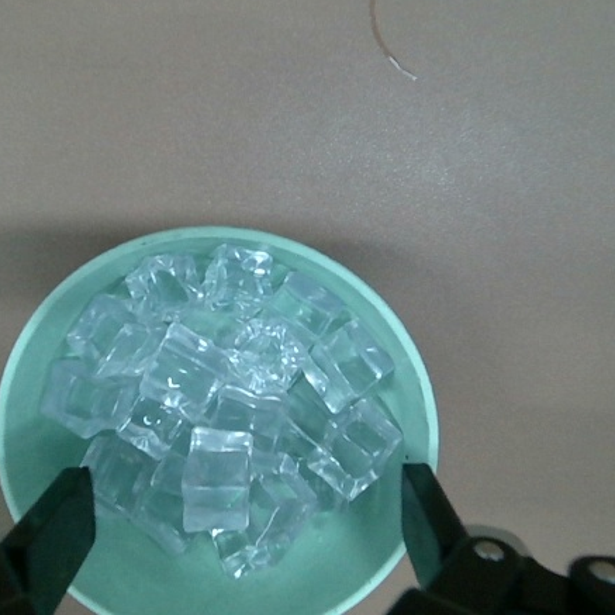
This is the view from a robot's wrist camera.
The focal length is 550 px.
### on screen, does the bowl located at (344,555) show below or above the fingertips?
In the photo, the bowl located at (344,555) is below the fingertips.

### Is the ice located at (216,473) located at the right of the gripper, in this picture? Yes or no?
no

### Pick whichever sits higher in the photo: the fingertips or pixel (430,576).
The fingertips are higher in the photo.

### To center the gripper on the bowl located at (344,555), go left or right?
Right.

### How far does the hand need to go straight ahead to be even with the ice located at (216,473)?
Approximately 2.3 cm.

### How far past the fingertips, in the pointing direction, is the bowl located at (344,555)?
1.1 cm from the fingertips.

